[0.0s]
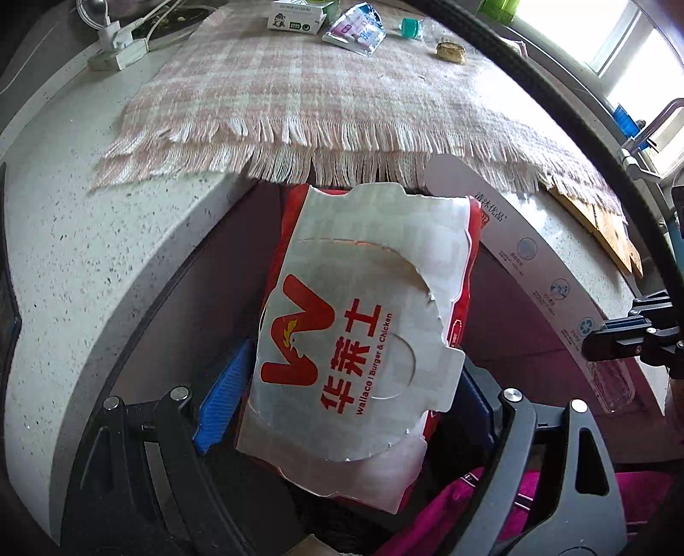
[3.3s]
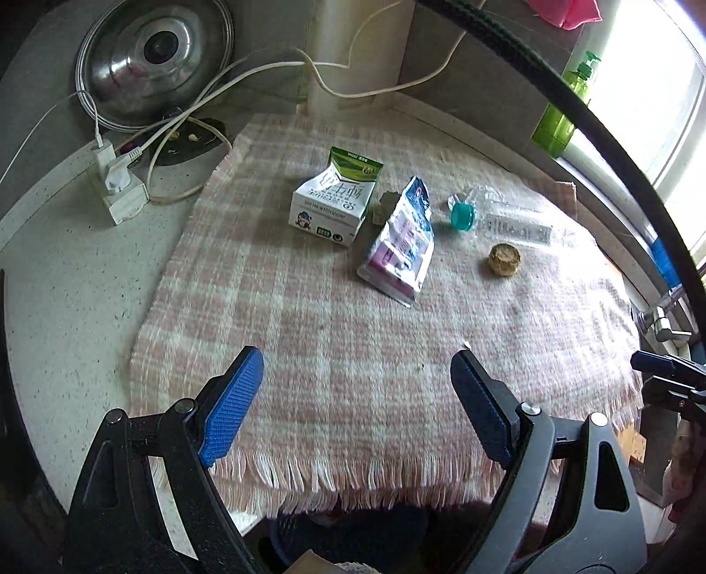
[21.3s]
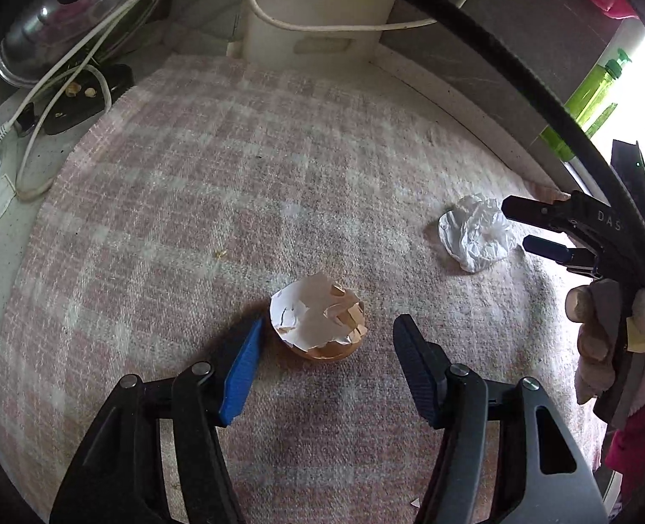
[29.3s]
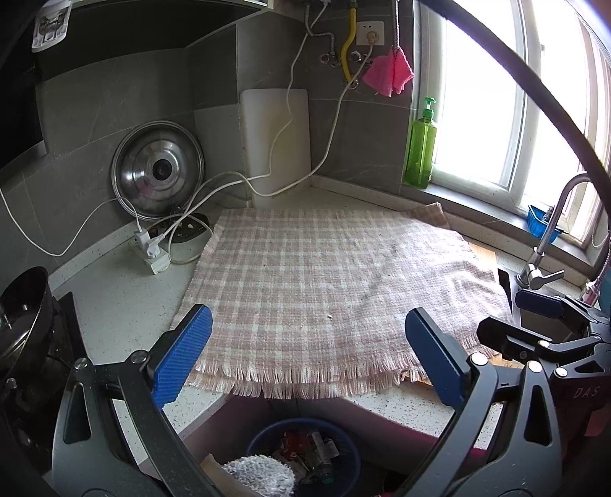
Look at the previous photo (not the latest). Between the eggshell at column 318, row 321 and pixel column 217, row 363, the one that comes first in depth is pixel column 217, row 363.
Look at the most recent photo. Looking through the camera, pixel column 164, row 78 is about 482mm away.
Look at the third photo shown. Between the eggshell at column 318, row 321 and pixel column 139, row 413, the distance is 79mm.
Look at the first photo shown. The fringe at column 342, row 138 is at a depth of 160mm.
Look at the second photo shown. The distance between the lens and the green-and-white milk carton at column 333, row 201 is 231mm.
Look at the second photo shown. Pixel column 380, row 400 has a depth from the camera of 180mm.
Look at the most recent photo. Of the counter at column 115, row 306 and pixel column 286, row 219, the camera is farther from pixel column 286, row 219.
